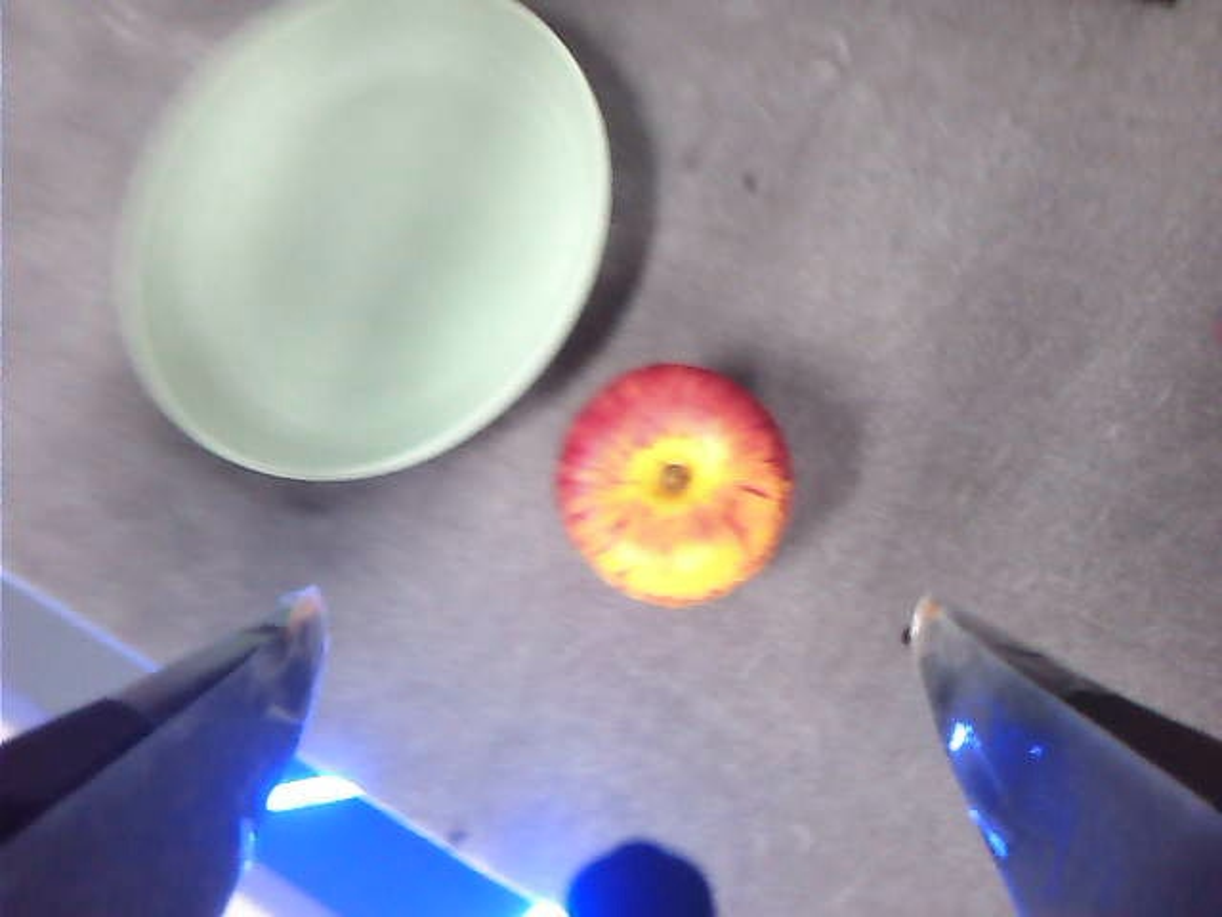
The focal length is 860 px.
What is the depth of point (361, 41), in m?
0.36
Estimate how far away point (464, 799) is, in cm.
29.6
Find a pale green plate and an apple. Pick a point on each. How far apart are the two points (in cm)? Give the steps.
Pale green plate: pixel (371, 199), depth ≈ 34.9 cm
Apple: pixel (676, 476), depth ≈ 23.5 cm
Gap across the image ≈ 16.0 cm
Depth gap = 34.9 - 23.5 = 11.4 cm
Total distance = √(gap across the image² + depth gap²) = √(16.0² + 11.4²) = 19.6 cm
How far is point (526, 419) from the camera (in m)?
0.32
